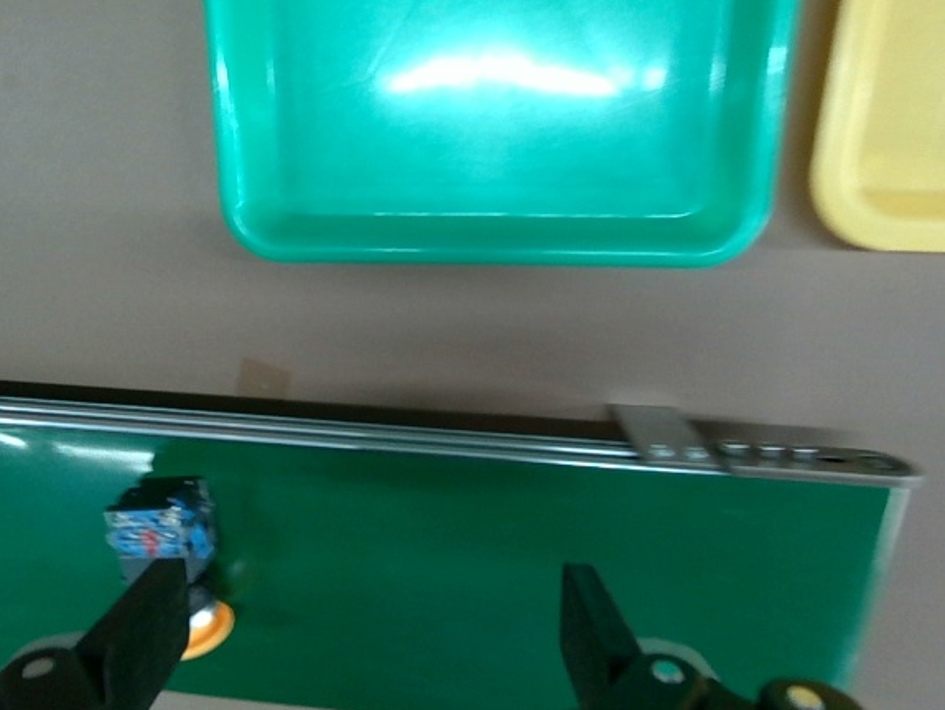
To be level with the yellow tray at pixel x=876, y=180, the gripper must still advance 5.6 in.
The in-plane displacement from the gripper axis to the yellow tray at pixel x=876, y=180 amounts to 8.8 in right and 4.8 in up.
